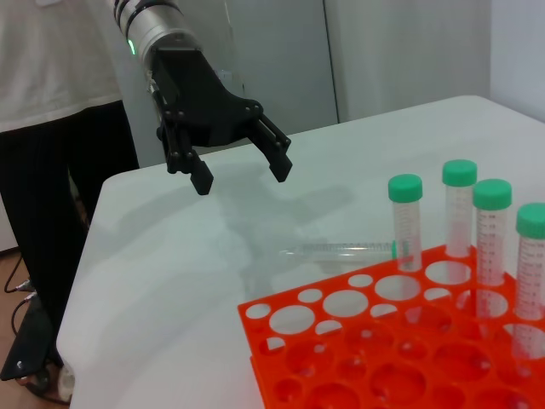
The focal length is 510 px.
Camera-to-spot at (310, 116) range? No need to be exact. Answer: 1.83 m.
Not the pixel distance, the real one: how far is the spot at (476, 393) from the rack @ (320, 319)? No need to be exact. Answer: 0.10 m.
